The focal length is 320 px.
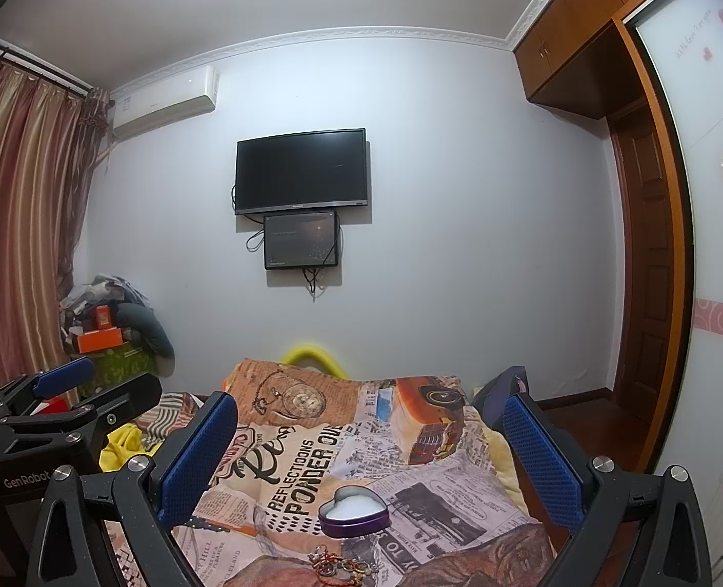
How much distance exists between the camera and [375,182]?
1.667 meters

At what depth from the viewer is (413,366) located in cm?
174.4

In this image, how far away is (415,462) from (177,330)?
1718 millimetres

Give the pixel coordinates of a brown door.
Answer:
[644, 276]

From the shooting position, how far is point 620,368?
1.613 m

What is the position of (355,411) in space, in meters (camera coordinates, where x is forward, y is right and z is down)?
(0.889, -0.020, 0.346)

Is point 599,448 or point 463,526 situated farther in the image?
point 599,448

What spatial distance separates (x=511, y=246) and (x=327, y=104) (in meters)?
1.367

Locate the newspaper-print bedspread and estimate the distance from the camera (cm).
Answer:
(295,461), 55.4 cm

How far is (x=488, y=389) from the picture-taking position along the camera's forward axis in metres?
1.594

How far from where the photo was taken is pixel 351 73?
161.7 centimetres

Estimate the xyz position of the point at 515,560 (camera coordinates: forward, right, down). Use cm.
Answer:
(25.8, 19.6, 33.7)

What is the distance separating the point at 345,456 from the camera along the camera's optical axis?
22.53 inches

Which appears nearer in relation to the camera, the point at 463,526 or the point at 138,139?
the point at 463,526

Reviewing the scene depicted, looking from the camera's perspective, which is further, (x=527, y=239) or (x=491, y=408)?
(x=527, y=239)

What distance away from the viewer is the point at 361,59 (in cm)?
160.8

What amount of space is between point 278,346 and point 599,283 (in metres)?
2.105

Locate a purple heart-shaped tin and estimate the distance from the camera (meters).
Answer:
[355,511], 0.388 meters

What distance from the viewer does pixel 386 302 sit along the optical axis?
1717 mm

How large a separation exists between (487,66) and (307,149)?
4.429ft
